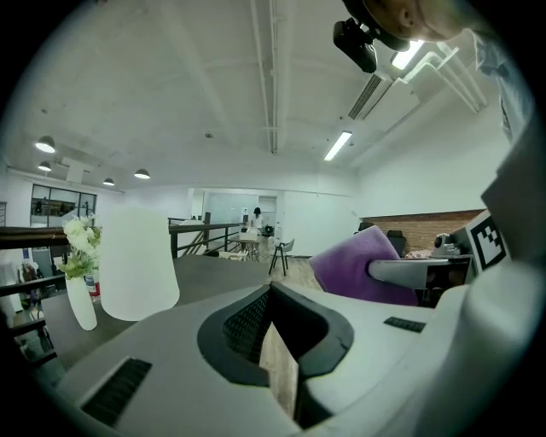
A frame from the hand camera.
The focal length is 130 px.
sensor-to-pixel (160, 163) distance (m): 3.63
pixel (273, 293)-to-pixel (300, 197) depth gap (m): 3.95
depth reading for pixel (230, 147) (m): 3.78
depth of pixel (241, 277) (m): 0.78
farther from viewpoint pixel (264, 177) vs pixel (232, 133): pixel (264, 177)
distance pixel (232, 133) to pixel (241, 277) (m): 3.63
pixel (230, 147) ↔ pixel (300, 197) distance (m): 2.83
